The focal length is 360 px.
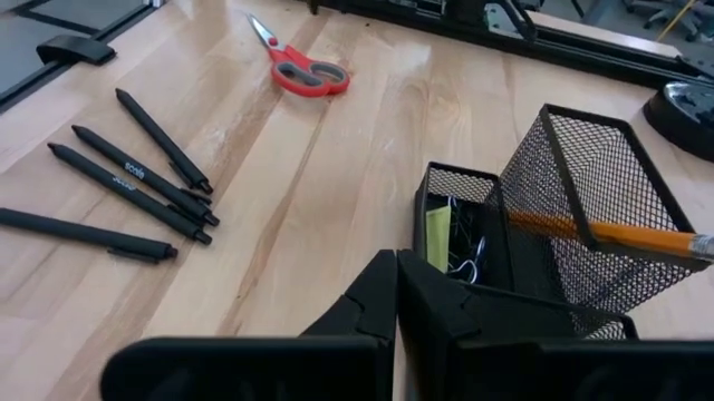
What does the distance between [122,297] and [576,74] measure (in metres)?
0.545

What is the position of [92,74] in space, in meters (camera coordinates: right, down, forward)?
(-0.236, -0.113, 0.315)

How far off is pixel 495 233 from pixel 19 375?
0.268 m

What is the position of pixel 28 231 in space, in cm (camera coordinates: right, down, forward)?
(-19.8, 1.7, 21.3)

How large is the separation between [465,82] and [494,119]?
0.067 meters

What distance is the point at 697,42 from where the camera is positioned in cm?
287.5

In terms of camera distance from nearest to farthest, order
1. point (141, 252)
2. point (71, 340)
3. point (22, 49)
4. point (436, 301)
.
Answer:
point (436, 301) → point (71, 340) → point (141, 252) → point (22, 49)

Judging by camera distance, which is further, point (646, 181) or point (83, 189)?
point (83, 189)

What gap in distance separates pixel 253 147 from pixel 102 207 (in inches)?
4.35

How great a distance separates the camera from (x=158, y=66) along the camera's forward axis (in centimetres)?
33.7

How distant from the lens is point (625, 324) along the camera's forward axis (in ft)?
0.595

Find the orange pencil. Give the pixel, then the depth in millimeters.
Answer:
[608, 235], 155 millimeters

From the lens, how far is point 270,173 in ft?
0.899

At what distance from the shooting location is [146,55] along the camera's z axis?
13.59 inches

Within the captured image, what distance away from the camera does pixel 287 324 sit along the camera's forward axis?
0.203m

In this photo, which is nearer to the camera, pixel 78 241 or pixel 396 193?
pixel 78 241

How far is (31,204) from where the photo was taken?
8.86 inches

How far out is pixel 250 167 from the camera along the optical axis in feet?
0.902
